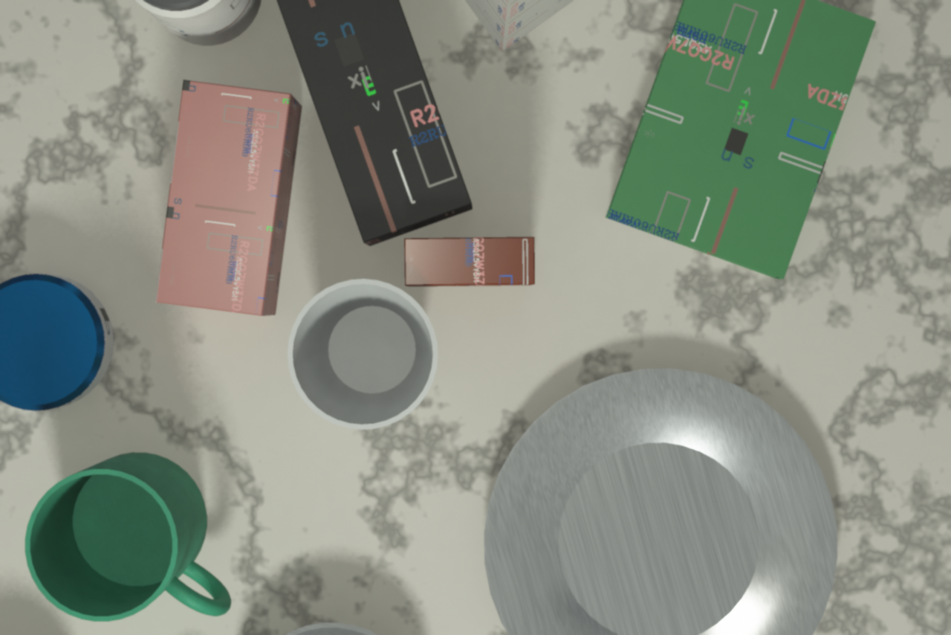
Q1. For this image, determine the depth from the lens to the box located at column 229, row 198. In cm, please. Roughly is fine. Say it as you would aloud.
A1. One hundred eight centimetres

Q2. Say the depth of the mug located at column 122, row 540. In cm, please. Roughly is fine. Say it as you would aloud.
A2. One hundred fifteen centimetres

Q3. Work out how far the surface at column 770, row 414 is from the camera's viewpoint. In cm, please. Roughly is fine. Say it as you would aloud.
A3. One hundred fourteen centimetres

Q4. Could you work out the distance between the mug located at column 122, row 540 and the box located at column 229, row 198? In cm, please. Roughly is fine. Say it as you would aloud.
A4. Twenty-four centimetres

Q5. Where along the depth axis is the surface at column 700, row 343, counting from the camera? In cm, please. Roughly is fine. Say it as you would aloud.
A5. One hundred sixteen centimetres

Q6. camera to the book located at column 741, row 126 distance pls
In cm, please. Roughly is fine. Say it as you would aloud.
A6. One hundred thirteen centimetres

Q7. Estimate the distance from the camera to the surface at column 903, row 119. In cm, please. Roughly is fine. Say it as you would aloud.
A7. One hundred fifteen centimetres

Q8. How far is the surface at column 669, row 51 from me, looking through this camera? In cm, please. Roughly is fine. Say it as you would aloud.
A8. One hundred thirteen centimetres

